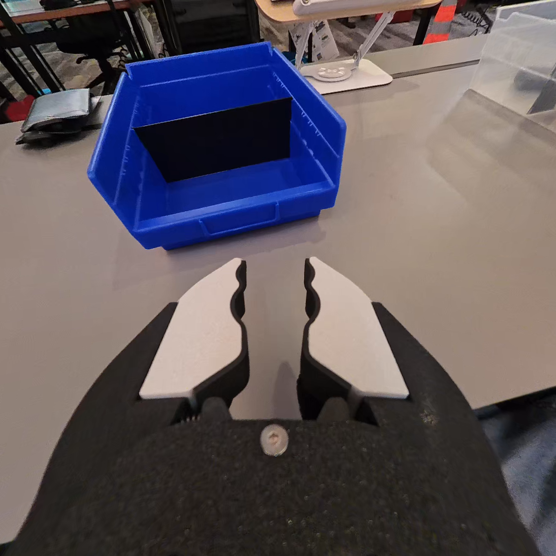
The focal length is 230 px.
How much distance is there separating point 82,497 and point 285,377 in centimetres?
15.5

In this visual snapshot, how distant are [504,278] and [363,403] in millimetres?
252

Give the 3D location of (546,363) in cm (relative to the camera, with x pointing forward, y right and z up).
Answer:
(17.8, 20.6, -6.6)

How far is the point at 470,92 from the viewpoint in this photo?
1.447 ft

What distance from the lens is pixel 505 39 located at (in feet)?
1.212

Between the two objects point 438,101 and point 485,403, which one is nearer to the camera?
point 485,403

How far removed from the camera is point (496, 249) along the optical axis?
240mm

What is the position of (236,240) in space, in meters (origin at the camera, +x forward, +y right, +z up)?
(0.271, -0.049, 0.044)

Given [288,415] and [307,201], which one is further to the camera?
[307,201]

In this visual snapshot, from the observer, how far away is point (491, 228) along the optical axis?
0.256m

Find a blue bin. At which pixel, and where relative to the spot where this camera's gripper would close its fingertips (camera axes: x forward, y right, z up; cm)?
[210,216], offset (8.0, -6.3, 4.9)

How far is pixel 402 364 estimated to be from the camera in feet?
0.225

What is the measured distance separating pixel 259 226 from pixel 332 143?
0.110 m

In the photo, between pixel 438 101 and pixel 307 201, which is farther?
pixel 438 101

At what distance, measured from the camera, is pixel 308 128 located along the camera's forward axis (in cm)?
26.5

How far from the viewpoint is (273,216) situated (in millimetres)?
243

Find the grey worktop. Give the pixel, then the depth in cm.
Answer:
(421, 241), 25.2 cm

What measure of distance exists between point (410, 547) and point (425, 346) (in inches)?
7.31

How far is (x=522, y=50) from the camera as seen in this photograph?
35.2 cm
